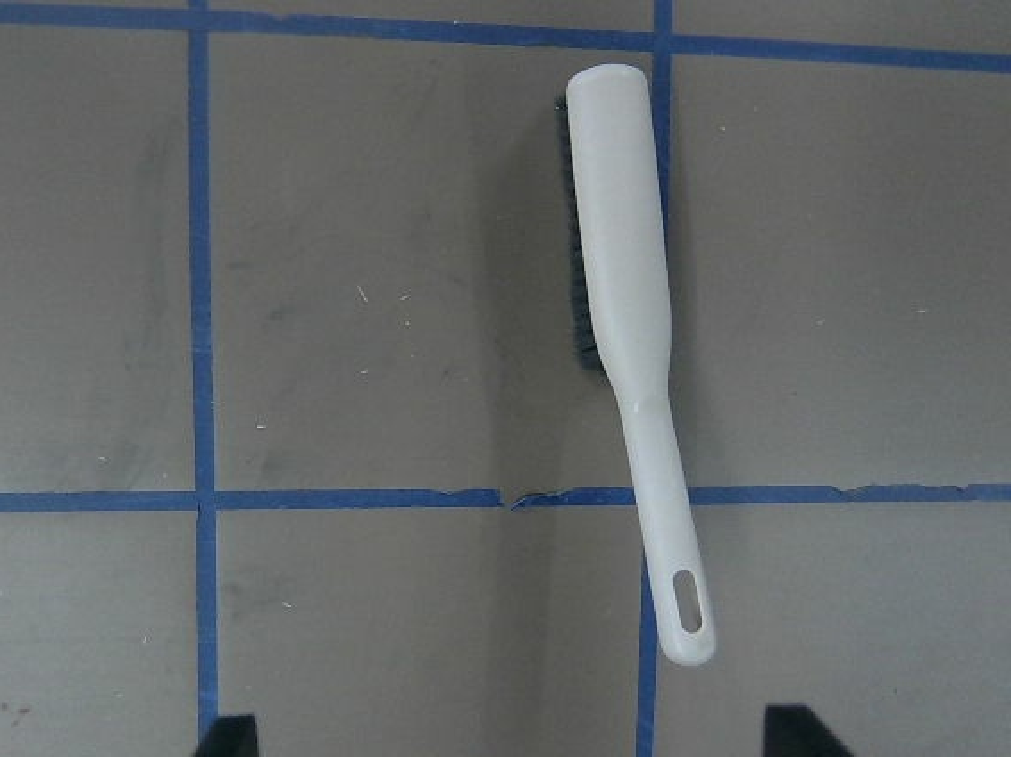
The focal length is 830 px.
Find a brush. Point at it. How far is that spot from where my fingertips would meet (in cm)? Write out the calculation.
Where the fingertips would meet: at (504, 729), depth ≈ 16.0 cm
Brush: at (620, 290), depth ≈ 38.4 cm
Forward = object depth − fingertip depth = 38.4 − 16.0 = 22.4 cm
Right of the fingertips ≈ 7.1 cm
Down from the fingertips ≈ -12.3 cm
Straight-line distance = √(forward² + right² + down²) = √(22.4² + 7.1² + (-12.3)²) = 26.5 cm
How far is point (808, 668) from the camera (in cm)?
47.1
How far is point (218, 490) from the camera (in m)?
0.426
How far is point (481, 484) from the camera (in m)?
0.441
